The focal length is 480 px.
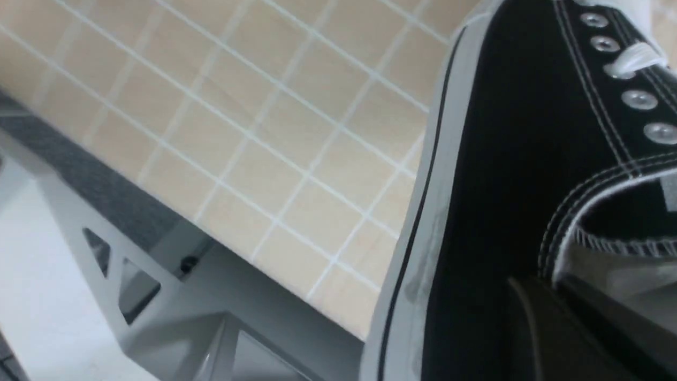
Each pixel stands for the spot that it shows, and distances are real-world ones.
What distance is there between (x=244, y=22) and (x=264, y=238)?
0.473 feet

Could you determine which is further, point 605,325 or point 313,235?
point 313,235

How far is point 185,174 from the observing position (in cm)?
34.1

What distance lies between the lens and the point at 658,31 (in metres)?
0.28

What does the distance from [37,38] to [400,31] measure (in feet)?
0.82

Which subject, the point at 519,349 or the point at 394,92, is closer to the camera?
the point at 519,349

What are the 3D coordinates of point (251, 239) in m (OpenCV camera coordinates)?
(-0.060, 0.035, 0.340)

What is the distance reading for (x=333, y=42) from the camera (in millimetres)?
311

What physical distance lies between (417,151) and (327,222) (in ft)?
0.25

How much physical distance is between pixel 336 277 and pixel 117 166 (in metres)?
0.17

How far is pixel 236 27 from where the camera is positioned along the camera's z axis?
321mm

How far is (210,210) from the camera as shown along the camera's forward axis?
342mm

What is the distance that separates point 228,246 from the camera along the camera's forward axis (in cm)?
34.4

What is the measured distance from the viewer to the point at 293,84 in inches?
12.57

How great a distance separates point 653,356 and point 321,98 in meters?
0.27

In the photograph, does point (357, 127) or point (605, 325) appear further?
point (357, 127)

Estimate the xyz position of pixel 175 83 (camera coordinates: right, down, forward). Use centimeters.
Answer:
(-11.0, -7.2, 33.3)

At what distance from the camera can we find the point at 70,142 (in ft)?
1.18

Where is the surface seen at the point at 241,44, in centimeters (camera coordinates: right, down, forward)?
(-6.4, -9.5, 32.2)

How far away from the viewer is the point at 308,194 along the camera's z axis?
0.33 meters

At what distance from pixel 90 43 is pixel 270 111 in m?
0.13
